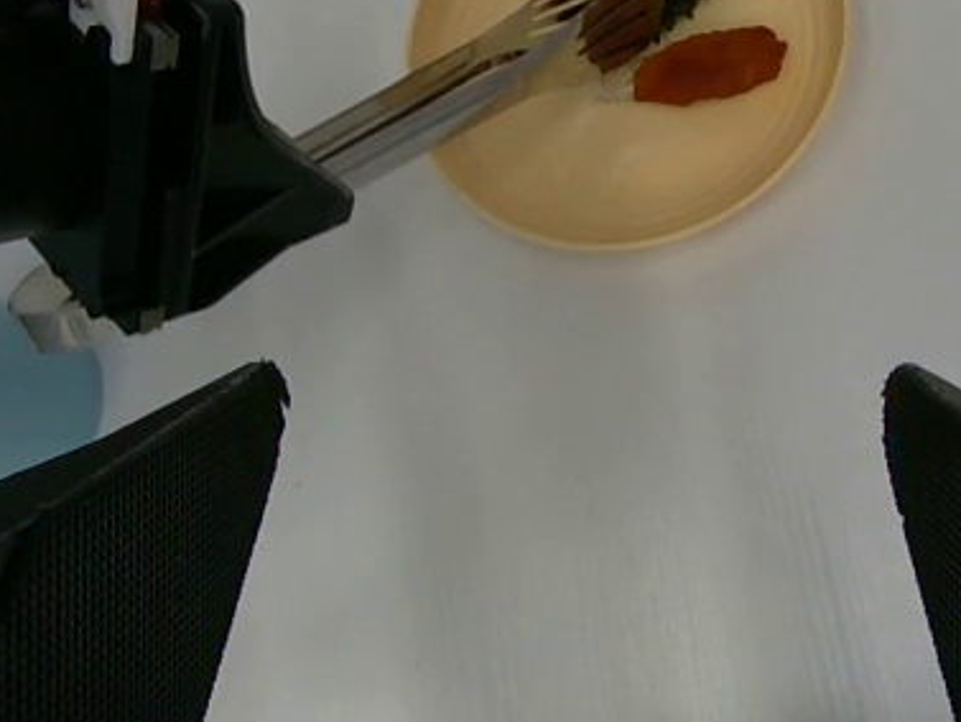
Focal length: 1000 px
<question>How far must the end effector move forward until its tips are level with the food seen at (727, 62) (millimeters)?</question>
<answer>254mm forward.</answer>
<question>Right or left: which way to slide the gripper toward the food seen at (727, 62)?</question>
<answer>From what I can see, right.</answer>
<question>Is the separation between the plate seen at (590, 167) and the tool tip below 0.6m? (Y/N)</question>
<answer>Y</answer>
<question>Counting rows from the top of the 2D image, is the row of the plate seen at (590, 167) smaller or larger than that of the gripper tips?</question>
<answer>The row number is smaller for the plate seen at (590, 167).</answer>
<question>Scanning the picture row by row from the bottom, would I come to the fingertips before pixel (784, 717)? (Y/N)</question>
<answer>N.</answer>
